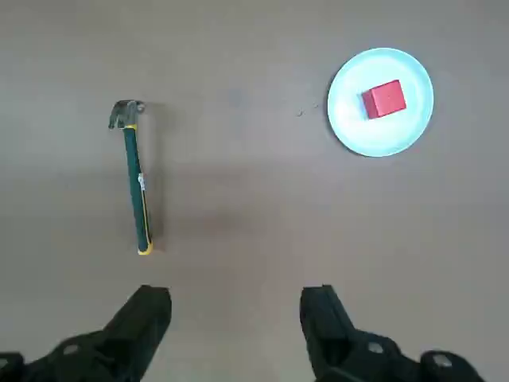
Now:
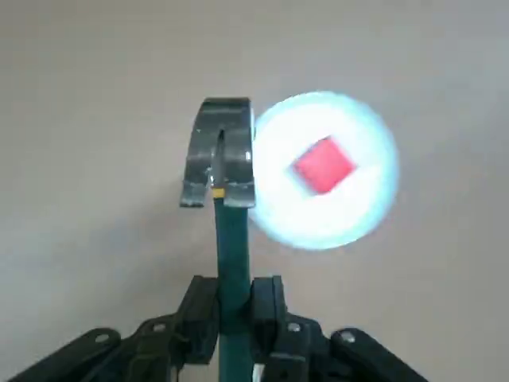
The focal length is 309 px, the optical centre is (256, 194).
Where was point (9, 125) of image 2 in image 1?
[200, 0]
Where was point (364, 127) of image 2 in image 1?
[420, 87]
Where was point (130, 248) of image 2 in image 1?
[242, 107]
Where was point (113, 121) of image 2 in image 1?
[262, 21]
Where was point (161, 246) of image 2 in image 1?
[261, 113]
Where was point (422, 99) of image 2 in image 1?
[470, 84]
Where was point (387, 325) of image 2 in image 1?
[377, 221]
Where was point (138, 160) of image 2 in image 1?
[268, 53]
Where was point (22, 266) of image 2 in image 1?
[177, 92]
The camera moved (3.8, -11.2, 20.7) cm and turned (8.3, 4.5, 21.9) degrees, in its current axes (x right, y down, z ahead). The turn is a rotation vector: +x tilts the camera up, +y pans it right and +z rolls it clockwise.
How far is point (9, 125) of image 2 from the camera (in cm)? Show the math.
Same point in image 1: (200, 0)
Lens distortion: small
Without the rotation = (200, 0) rotated by (-8.3, -4.5, -21.9) degrees = (122, 89)
Shift in x = 122 - 9 = 113 px
Pixels from centre = 122 - 256 = -134 px
Depth = (focal length × move right - pixels from centre × move ahead) / shift = (309 × 3.8 - (-134) × 20.7) / 113 = (1174.2 - (-2773.8)) / 113 = 3948 / 113 = 34.9 cm
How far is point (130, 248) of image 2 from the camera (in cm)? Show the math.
Same point in image 1: (242, 107)
Lens distortion: small
Without the rotation = (242, 107) rotated by (-8.3, -4.5, -21.9) degrees = (196, 168)
Shift in y = 168 - 248 = -80 px
Pixels from centre = 168 - 194 = -26 px
Depth = (focal length × move down - pixels from centre × move ahead) / shift = (309 × (-11.2) - (-26) × 20.7) / (-80) = (-3460.8 - (-538.2)) / (-80) = -2922.6 / (-80) = 36.5 cm
